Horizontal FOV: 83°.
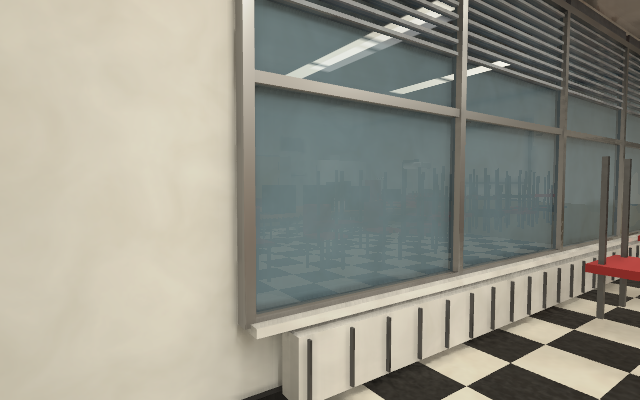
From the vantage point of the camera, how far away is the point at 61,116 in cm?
142.1

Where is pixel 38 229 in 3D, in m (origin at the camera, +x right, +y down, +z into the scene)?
(-1.077, 0.113, 1.394)

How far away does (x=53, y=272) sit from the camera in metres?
1.426

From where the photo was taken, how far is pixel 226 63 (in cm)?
178.5

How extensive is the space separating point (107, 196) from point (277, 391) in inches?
51.76

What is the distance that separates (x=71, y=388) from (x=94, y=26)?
146.5 centimetres

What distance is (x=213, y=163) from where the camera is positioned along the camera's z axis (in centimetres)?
176.7

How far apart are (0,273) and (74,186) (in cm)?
39.4

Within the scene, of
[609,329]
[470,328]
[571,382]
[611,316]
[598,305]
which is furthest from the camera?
[611,316]

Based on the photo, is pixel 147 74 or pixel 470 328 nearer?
pixel 147 74

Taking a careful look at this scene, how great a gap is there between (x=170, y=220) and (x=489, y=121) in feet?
8.328

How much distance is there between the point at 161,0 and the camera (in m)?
1.608

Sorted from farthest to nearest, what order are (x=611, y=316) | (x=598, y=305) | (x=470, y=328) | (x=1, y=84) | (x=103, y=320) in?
(x=611, y=316) > (x=470, y=328) > (x=598, y=305) > (x=103, y=320) > (x=1, y=84)

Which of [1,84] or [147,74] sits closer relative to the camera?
[1,84]

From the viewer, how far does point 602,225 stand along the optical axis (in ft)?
5.635

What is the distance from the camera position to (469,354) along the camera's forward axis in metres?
2.585

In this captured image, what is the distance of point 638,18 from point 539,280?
12.274ft

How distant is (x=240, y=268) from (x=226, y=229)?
0.681 feet

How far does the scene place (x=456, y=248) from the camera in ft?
9.120

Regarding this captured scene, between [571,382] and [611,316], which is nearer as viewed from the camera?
[571,382]

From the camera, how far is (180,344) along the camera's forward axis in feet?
5.615

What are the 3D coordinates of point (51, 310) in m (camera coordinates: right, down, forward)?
(-1.051, 0.432, 1.427)

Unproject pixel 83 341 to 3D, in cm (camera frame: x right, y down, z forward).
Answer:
(-96.7, 57.9, 149.1)
